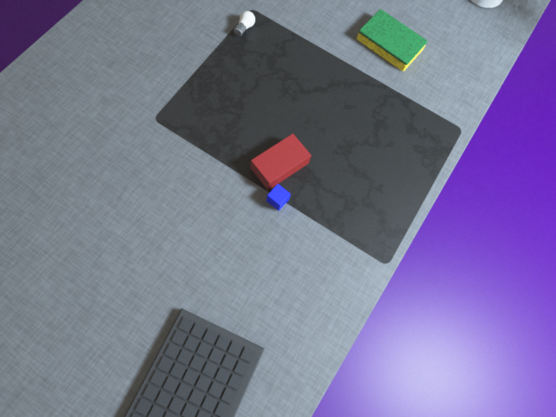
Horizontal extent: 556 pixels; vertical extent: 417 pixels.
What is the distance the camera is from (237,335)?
2.019 feet

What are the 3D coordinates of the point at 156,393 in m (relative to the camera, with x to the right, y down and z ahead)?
(-0.160, 0.242, 0.578)

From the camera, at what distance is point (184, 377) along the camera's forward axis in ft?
1.926

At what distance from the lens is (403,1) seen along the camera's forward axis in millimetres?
868

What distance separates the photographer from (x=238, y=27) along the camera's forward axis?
2.578 feet

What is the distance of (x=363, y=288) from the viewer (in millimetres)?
666

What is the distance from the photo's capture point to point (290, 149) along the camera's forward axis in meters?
0.701

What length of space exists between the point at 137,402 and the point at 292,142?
43.3 centimetres

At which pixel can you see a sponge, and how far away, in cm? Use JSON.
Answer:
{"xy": [391, 39], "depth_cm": 80.2}

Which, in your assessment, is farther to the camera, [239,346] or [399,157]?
[399,157]

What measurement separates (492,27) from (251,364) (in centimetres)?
77.4

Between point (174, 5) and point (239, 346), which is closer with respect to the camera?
point (239, 346)

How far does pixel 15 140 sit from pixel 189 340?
0.423 meters

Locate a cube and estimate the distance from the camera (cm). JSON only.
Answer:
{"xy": [278, 197], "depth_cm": 67.6}

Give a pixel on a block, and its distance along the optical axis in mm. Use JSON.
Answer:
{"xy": [280, 161], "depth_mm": 692}

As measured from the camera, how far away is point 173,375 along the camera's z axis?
59.0 centimetres

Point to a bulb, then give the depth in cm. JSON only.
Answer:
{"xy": [244, 22], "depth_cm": 78.9}

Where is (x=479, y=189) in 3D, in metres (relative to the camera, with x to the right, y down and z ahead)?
(0.790, -0.075, 1.724)

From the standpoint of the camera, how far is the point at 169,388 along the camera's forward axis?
58.1cm

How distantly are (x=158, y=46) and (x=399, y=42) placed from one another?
433 mm

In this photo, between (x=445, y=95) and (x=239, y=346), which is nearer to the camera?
(x=239, y=346)
